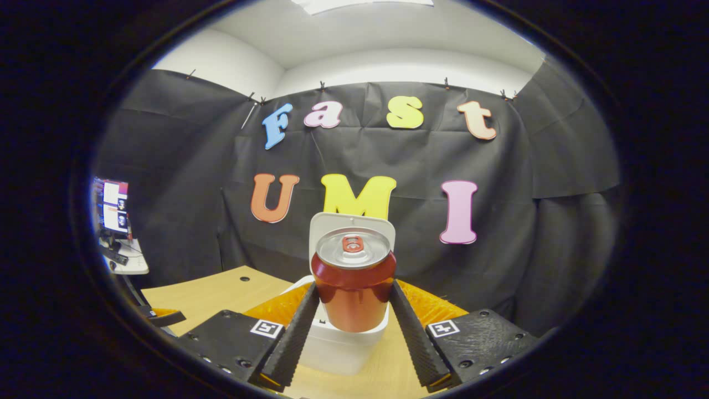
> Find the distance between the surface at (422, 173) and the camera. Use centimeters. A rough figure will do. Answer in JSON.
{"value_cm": 74}
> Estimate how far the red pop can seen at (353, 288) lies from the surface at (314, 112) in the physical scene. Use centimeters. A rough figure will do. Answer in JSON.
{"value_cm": 112}
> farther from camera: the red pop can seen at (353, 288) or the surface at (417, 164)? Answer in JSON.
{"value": "surface at (417, 164)"}
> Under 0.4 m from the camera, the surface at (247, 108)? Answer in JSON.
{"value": false}
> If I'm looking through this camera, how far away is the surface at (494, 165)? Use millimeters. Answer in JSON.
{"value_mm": 609}
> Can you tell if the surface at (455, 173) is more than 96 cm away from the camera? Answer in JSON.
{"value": false}
